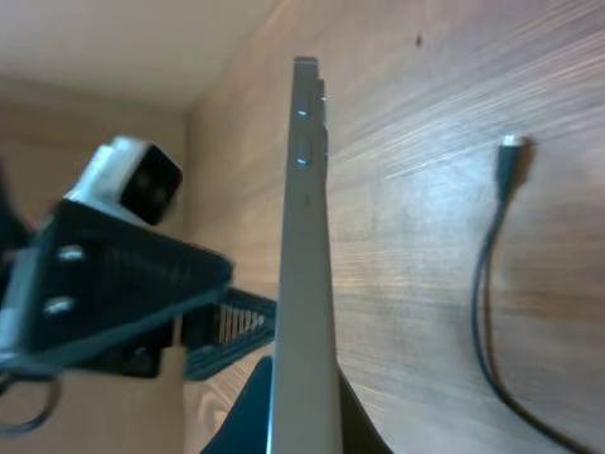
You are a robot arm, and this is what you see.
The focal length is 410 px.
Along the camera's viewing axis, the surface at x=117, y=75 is 0.74 m out.
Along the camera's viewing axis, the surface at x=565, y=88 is 0.24 m out.
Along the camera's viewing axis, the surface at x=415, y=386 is 0.32 m out.
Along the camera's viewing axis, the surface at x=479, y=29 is 0.29 m out.
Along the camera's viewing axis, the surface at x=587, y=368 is 0.22 m out.
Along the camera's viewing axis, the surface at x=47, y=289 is 0.15 m out.
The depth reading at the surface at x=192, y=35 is 0.63 m.
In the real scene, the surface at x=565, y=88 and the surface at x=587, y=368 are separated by 0.16 m, point to point.
